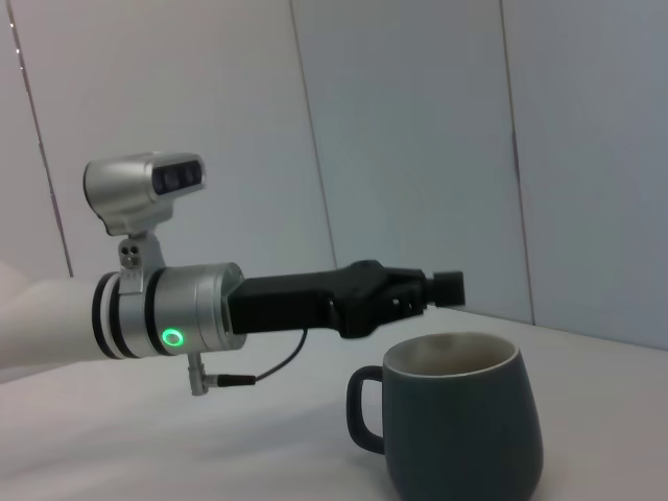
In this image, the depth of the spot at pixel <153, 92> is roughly 85.7 cm.
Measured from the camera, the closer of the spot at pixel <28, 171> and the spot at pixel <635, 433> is the spot at pixel <635, 433>.
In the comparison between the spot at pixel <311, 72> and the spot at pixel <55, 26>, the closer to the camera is the spot at pixel <55, 26>.
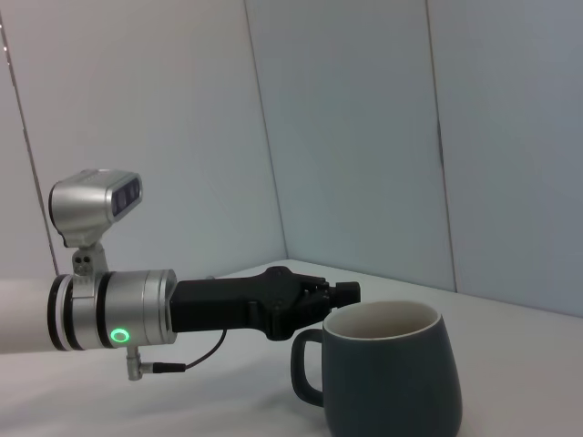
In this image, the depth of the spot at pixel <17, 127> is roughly 78.4 cm.
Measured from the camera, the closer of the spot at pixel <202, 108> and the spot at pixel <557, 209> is the spot at pixel <557, 209>.
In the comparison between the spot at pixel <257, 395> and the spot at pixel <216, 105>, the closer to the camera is the spot at pixel <257, 395>.
